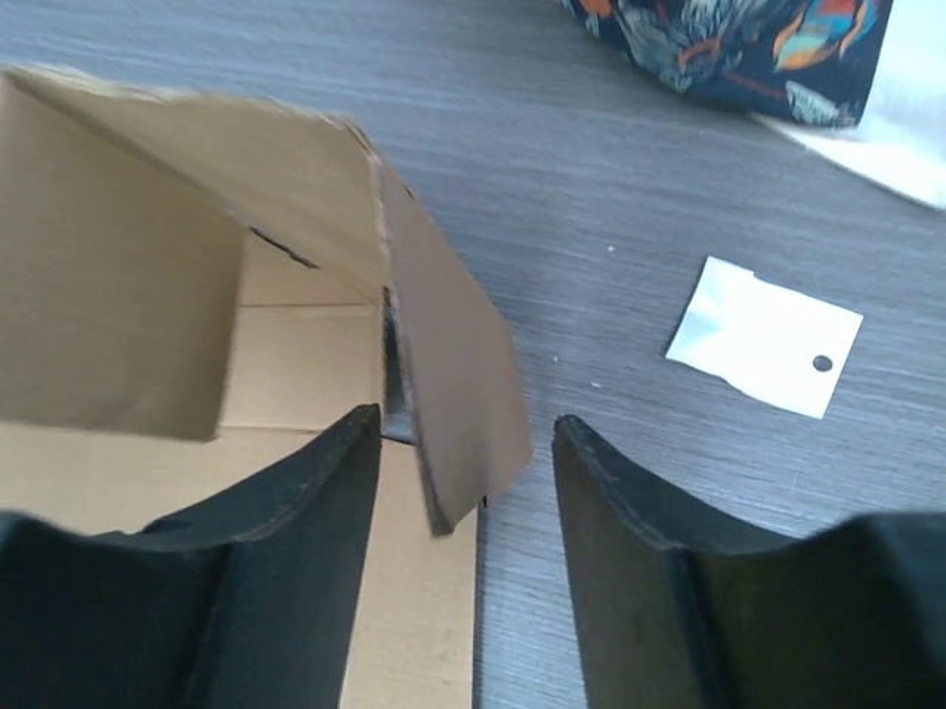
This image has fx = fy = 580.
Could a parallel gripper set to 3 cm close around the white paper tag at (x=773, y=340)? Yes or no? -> No
